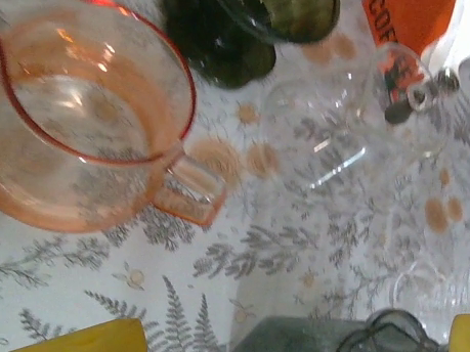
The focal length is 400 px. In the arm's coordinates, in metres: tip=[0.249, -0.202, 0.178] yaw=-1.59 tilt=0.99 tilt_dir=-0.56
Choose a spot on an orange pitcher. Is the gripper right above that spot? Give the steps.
Orange pitcher: at (73, 117)
Where the gripper would land: (113, 334)
Offset right in the image ≈ -0.039 m
Offset up in the image ≈ 0.120 m
Image right, in the arm's axes = (cos(yaw), sin(yaw)) = (cos(-1.59), sin(-1.59)) = (-0.019, -1.000)
Image up, in the arm's axes = (-sin(yaw), cos(yaw)) = (1.000, -0.019)
Move = offset right · image right + offset up · image up = -0.039 · (-0.019, -1.000) + 0.120 · (1.000, -0.019) = (0.121, 0.037) m
New position = tip + move = (0.249, -0.202) + (0.121, 0.037) = (0.370, -0.165) m
Distance to move = √(0.121² + 0.037²) = 0.127 m
Lined up (within 0.02 m)? 0.127 ≥ 0.02, so no
